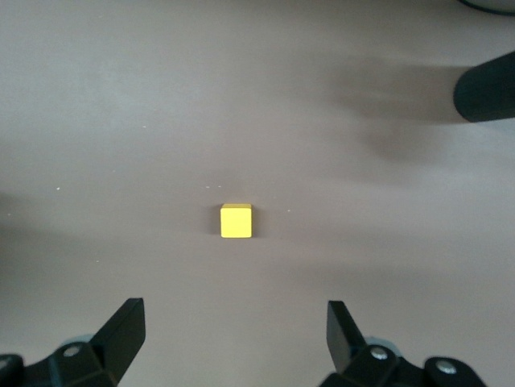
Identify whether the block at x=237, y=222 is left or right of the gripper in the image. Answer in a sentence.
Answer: It's left for the block at x=237, y=222.
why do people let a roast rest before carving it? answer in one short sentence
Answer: resting helps the meat hold onto its juices when it's cut.
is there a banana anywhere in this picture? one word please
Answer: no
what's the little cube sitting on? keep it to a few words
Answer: a plain grey surface
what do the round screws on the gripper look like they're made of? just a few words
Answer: shiny metal
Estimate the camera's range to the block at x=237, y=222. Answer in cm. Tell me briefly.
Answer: Maybe 51.3 cm.
